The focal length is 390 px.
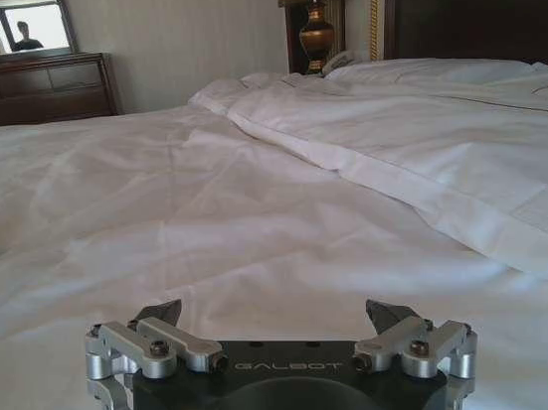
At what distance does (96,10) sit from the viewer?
3.11m

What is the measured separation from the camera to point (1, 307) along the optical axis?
0.37 metres

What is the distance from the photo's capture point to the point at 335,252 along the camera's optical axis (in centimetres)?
37.0

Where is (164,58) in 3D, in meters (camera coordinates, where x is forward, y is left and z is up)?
(3.363, 0.950, 1.275)

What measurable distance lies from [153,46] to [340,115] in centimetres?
312.0

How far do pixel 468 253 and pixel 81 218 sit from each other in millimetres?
519

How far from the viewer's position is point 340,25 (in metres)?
2.48

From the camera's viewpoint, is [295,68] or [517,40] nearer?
[517,40]

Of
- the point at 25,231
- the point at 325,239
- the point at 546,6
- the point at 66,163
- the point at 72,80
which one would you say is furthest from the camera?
the point at 72,80

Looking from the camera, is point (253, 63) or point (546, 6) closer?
point (546, 6)

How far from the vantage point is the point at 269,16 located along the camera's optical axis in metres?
3.49

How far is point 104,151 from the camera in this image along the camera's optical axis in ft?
2.91

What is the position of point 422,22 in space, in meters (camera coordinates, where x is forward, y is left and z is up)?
(1.756, -0.648, 0.803)

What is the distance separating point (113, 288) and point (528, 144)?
41.6 centimetres

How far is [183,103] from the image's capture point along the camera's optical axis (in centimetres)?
351.7

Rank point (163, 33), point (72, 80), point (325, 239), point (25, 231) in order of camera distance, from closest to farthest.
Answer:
point (325, 239) < point (25, 231) < point (72, 80) < point (163, 33)

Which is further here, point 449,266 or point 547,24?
point 547,24

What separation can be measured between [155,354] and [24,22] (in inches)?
147.11

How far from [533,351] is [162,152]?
0.78 metres

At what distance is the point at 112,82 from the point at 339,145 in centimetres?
295.0

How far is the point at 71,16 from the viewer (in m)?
3.07

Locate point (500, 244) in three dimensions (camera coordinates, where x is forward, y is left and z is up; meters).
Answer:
(0.314, -0.179, -0.032)

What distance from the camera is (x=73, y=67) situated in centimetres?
277.3
